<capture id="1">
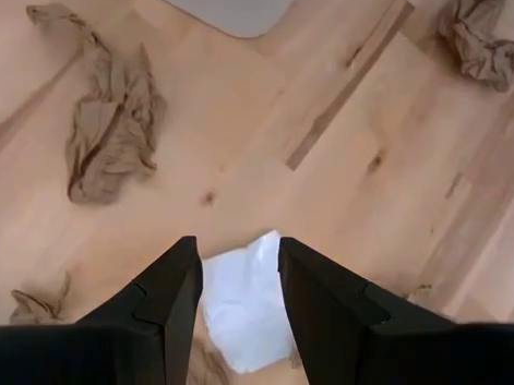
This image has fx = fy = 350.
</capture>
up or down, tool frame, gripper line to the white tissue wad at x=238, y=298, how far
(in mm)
98 down

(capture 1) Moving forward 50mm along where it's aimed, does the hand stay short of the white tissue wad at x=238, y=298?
yes

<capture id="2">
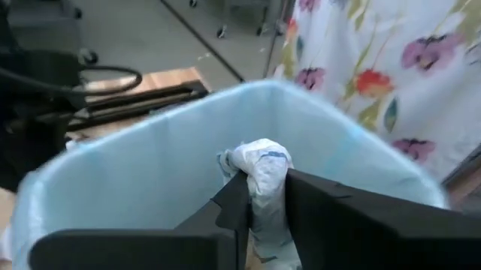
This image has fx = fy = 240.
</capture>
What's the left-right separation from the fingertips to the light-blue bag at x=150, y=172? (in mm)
88 to the left

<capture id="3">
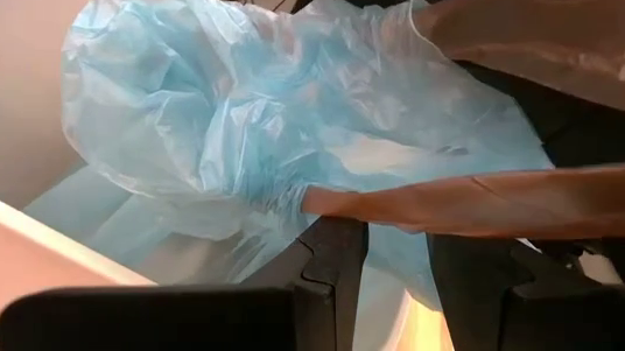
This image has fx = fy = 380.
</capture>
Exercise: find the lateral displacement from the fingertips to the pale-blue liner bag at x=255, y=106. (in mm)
49 to the left

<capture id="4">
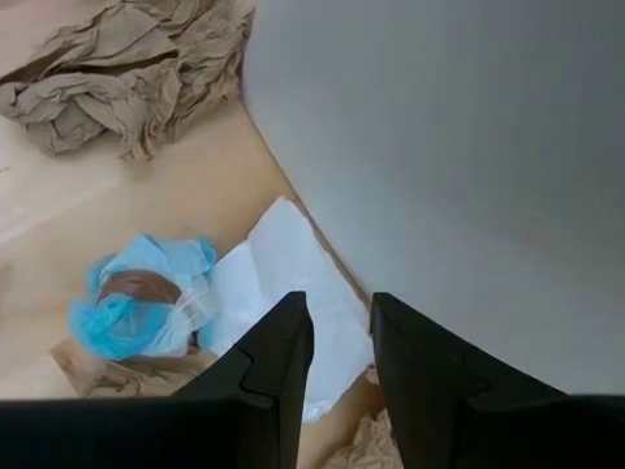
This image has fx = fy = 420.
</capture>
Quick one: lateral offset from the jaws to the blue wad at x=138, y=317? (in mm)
65 to the left

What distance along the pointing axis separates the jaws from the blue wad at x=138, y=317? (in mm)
26

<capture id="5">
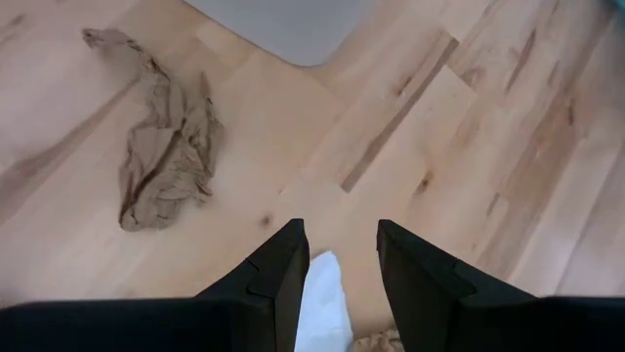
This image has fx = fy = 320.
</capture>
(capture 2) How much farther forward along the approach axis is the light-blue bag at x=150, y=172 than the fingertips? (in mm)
86

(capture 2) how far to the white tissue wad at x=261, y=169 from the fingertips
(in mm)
16

